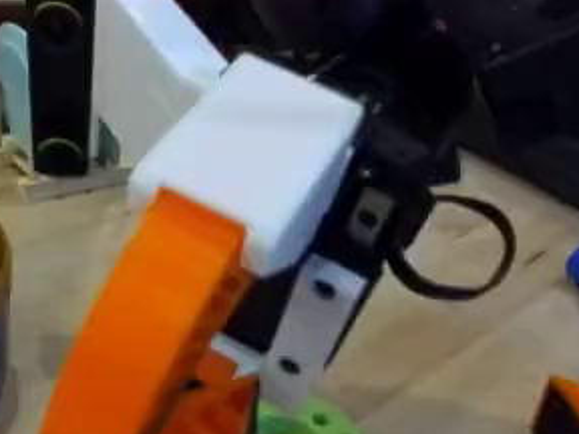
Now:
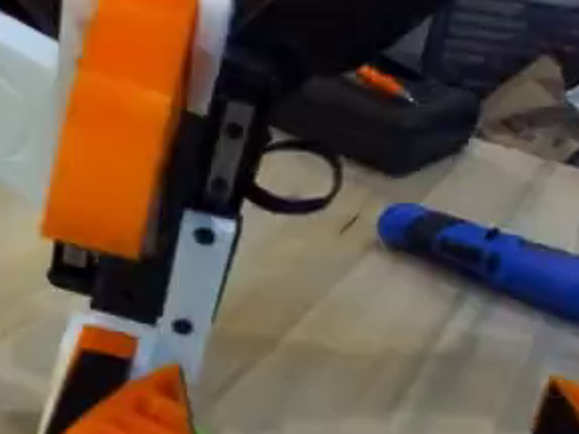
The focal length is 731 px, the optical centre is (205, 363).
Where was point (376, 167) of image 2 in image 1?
[573, 204]
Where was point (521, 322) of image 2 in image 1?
out of view
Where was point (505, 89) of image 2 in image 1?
out of view
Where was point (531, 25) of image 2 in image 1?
out of view
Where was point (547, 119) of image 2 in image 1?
out of view
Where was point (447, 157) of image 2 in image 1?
out of view
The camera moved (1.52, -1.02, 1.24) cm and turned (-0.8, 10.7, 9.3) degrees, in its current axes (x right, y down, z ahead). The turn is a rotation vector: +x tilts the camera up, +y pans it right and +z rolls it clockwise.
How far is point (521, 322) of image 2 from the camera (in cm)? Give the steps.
In image 1: out of view, so can't triangulate
Depth: about 56.0 cm
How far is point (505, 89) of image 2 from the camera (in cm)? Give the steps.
In image 1: out of view, so can't triangulate
Depth: about 143.4 cm
